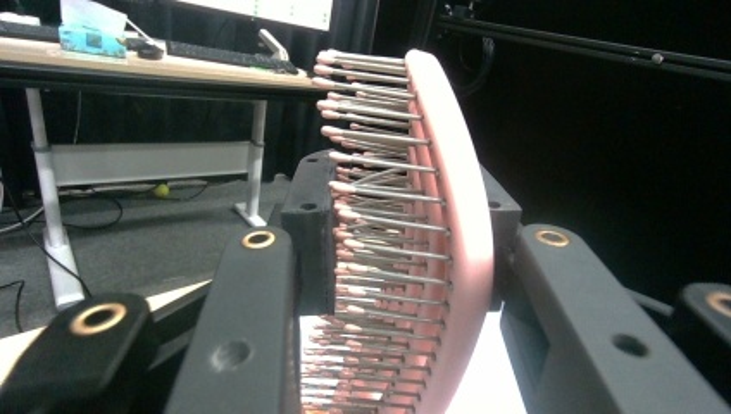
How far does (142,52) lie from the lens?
1019 mm

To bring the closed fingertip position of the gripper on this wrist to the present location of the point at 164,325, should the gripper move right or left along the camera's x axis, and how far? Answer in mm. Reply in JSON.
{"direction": "left", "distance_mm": 42}

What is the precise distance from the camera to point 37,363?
5.0 cm

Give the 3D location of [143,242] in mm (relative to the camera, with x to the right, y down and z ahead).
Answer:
(-913, 141, 1527)

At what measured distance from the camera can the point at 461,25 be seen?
1214 mm

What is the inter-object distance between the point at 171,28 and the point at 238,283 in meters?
1.87

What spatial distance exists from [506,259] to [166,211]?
1946 mm

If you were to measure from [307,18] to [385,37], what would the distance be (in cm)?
35.9

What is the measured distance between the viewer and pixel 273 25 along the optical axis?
1569 mm

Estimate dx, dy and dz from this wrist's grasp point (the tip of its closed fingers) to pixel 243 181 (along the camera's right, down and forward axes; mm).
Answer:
(-730, -150, 2107)

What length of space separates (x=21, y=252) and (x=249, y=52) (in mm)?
1171

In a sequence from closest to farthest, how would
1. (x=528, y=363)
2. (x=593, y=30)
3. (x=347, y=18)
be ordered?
(x=528, y=363) → (x=593, y=30) → (x=347, y=18)

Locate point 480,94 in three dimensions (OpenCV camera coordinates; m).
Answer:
(0.390, -0.392, 1.283)

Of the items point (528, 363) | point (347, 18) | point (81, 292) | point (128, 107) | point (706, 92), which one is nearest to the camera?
point (528, 363)

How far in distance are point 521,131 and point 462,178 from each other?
1.20 metres

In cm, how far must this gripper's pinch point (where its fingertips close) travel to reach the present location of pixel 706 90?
105.5

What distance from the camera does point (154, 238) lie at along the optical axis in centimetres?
156.5

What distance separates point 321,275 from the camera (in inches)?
3.38

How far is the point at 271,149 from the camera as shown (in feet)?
7.12

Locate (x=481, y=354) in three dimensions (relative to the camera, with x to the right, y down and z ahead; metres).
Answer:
(0.115, 0.146, 0.372)

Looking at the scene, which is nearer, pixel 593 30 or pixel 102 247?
pixel 593 30

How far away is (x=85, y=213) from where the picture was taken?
1612mm

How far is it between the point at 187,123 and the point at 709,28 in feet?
5.57

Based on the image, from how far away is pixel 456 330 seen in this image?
84 millimetres

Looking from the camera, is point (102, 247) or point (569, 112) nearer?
point (569, 112)

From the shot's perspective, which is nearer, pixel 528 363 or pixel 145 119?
pixel 528 363

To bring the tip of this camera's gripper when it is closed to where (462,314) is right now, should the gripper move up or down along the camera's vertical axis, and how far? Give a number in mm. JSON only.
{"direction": "down", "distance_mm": 28}
